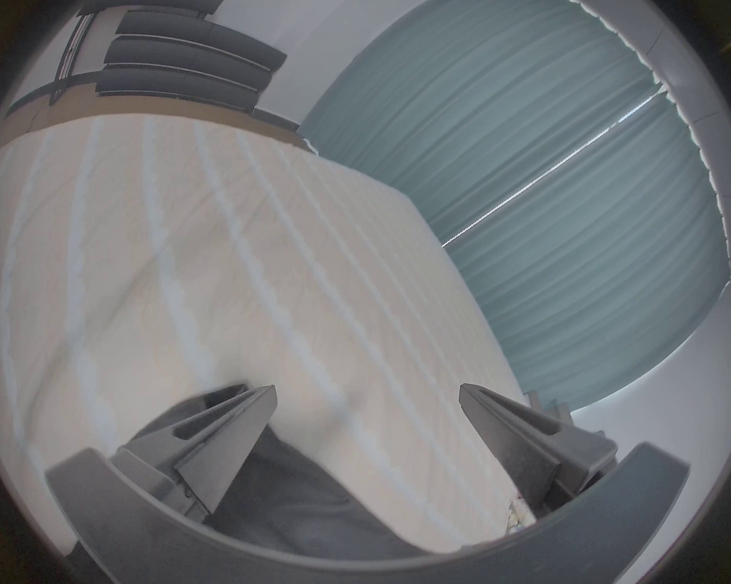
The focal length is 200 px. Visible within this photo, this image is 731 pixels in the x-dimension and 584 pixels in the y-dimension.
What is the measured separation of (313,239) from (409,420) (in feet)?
0.868

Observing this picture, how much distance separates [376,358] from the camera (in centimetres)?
23.4

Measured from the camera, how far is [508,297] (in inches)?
44.24

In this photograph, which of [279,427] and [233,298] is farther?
[233,298]

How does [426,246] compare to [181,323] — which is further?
[426,246]

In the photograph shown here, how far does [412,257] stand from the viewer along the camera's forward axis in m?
0.512

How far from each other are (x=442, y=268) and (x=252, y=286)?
660 millimetres

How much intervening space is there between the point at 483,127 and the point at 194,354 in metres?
1.568

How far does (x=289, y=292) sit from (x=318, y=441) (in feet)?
0.454

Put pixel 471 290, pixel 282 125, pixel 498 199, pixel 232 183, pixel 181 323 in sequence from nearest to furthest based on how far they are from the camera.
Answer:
pixel 181 323
pixel 232 183
pixel 498 199
pixel 471 290
pixel 282 125

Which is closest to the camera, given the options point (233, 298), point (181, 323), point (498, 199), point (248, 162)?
point (181, 323)

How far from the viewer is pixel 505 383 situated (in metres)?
0.653

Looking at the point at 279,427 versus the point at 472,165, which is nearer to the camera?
the point at 279,427

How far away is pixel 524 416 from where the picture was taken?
52 mm

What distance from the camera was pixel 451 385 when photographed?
13.03 inches

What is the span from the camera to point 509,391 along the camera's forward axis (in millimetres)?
661

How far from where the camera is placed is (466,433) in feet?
0.957

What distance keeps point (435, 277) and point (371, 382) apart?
0.437 m

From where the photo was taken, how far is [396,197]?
77.4 cm

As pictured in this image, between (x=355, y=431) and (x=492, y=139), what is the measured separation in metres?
1.510

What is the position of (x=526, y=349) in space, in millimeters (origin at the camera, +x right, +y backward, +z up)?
(1117, -1141, -399)

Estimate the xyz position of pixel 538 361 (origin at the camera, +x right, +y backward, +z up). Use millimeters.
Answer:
(1232, -1117, -496)

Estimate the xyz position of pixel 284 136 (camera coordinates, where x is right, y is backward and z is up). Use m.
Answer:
(-0.721, -1.432, 1.376)
